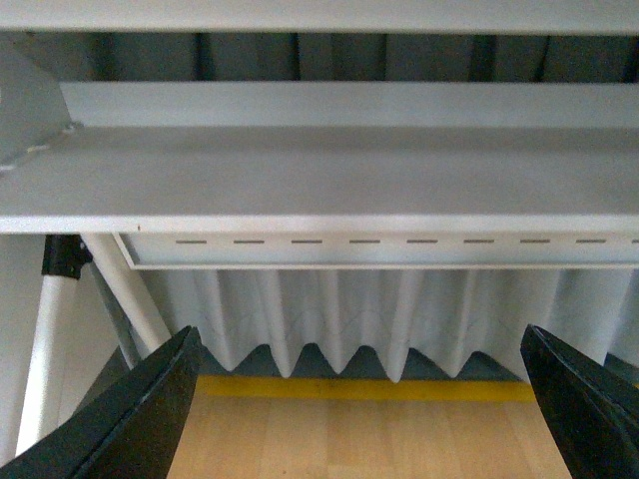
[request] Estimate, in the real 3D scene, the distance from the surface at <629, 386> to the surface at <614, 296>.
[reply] Around 74.1 centimetres.
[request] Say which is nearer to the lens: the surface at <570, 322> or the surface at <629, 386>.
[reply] The surface at <629, 386>.
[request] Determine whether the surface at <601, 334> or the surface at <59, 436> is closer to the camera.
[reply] The surface at <59, 436>.
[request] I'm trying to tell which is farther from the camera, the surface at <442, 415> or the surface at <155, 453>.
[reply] The surface at <442, 415>.
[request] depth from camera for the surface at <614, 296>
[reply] Around 66.6 centimetres.
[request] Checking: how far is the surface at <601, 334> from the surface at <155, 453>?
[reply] Around 80.1 centimetres.
